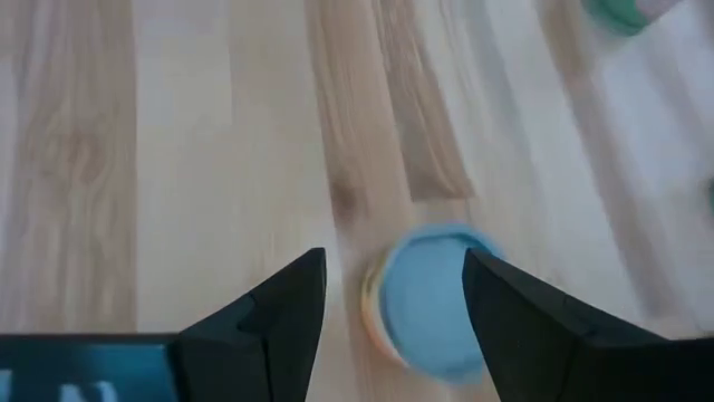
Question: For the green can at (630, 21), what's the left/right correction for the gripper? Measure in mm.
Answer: 198 mm to the right

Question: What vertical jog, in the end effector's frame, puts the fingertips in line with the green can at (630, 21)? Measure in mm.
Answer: 90 mm up

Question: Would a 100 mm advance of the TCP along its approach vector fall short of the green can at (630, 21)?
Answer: yes

